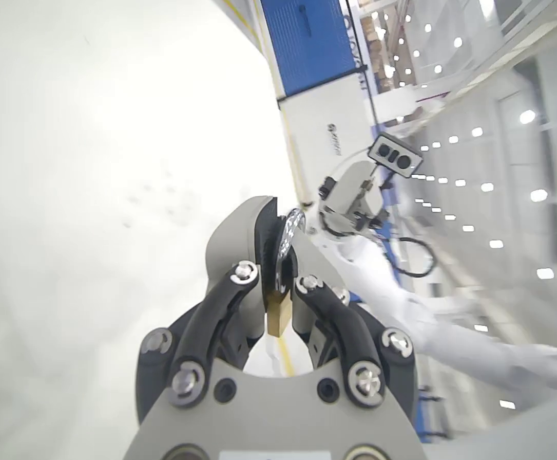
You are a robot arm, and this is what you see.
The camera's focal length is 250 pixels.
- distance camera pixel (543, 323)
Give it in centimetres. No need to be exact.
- about 432 centimetres
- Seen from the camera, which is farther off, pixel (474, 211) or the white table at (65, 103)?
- pixel (474, 211)
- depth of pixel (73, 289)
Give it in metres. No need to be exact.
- about 0.17 metres
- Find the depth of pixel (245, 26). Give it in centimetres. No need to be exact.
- about 248 centimetres
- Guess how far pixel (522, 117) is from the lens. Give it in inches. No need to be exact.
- about 169 inches
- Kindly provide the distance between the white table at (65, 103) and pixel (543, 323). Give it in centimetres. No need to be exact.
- about 698 centimetres
